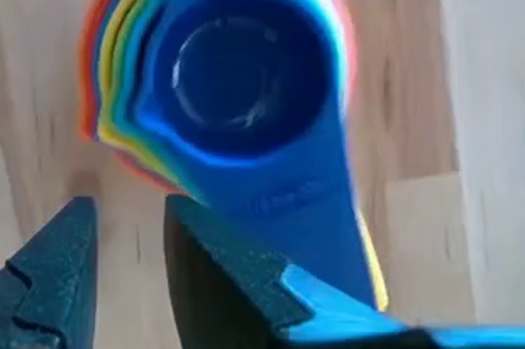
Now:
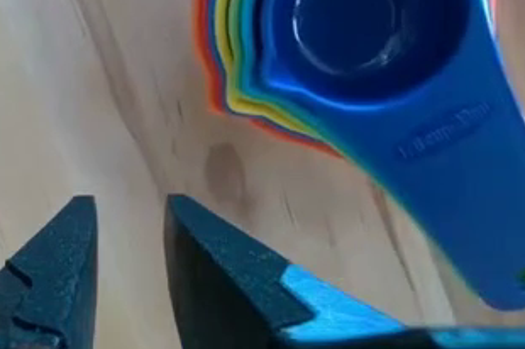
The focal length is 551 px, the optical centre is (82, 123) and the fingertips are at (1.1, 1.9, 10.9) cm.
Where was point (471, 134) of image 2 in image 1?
[310, 204]
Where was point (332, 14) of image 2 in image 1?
[211, 67]
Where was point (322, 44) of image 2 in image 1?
[196, 94]
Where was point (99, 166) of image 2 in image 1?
out of view
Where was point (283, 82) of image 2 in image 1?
[154, 122]
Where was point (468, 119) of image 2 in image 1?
[310, 191]
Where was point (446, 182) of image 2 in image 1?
[283, 243]
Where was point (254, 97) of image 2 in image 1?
[124, 131]
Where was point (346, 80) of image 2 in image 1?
[212, 132]
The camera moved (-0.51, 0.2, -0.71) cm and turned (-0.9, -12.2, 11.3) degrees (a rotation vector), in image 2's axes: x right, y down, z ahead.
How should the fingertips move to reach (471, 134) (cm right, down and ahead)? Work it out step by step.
In image 1: (310, 204)
Lens distortion: small
Without the rotation = (310, 204) rotated by (0.9, 12.2, -11.3) degrees = (475, 140)
Parallax in y = 140 - 134 = 6 px, too small to triangulate
Depth ~ 15.0 cm
Right of the camera = (x - centre x) * depth / focal length = (471 - 82) * 15.0 / 551 = 10.6 cm
Down from the camera = (y - centre y) * depth / focal length = (134 - 123) * 15.0 / 551 = 0.3 cm
From the fingertips = (right, down, depth) - fingertips = (10.6, 0.3, 15.0) - (1.1, 1.9, 10.9) = (9.5, -1.6, 4.1) cm
Between the fingers? no
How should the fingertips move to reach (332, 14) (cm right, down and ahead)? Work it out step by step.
In image 1: (211, 67)
Lens distortion: small
Without the rotation = (211, 67) rotated by (0.9, 12.2, -11.3) degrees = (327, 15)
Parallax in x = 327 - 332 = -5 px, too small to triangulate
Depth ~ 16.1 cm
Right of the camera = (x - centre x) * depth / focal length = (332 - 82) * 16.1 / 551 = 7.3 cm
Down from the camera = (y - centre y) * depth / focal length = (14 - 123) * 16.1 / 551 = -3.2 cm
From the fingertips = (right, down, depth) - fingertips = (7.3, -3.2, 16.1) - (1.1, 1.9, 10.9) = (6.2, -5.1, 5.2) cm
Between the fingers? no
